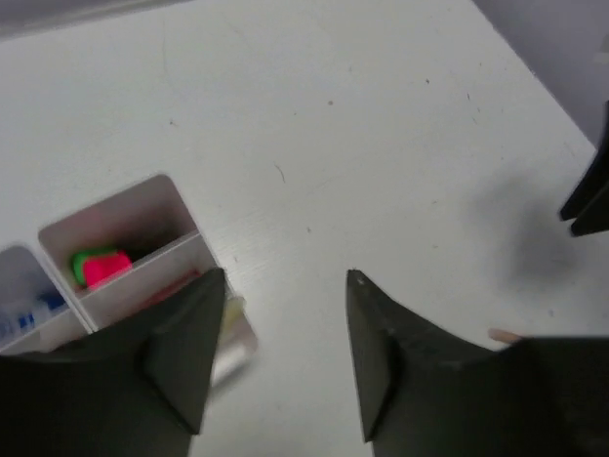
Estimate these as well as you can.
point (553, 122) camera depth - 0.618 metres
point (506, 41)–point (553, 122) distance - 0.165 metres
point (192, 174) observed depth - 0.421 metres
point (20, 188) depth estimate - 0.367 metres
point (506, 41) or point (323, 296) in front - Point (323, 296)
